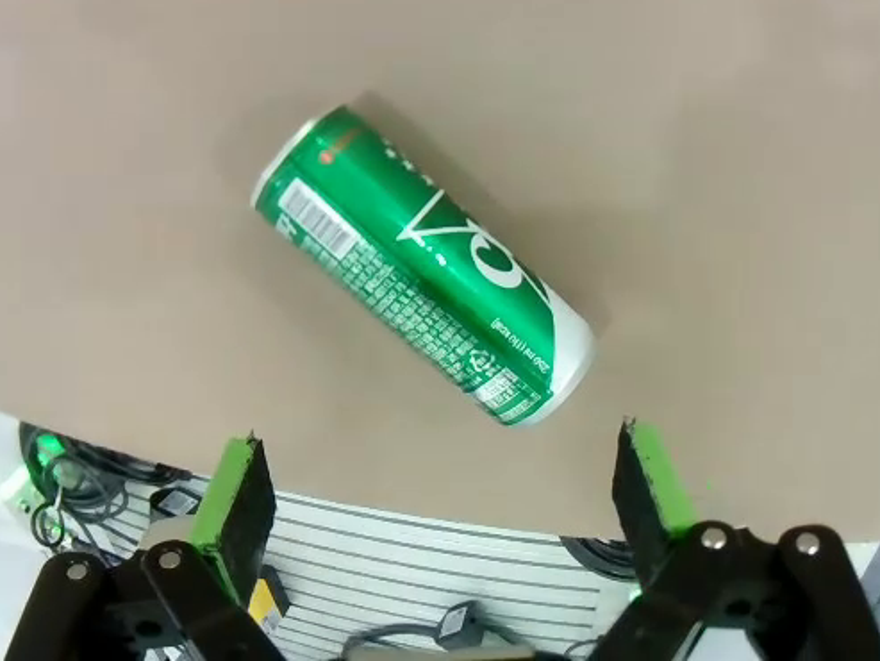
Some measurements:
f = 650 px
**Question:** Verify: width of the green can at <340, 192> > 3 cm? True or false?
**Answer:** True.

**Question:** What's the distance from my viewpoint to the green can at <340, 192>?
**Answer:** 22.3 cm.

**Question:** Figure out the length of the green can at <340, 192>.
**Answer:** 13.4 cm.

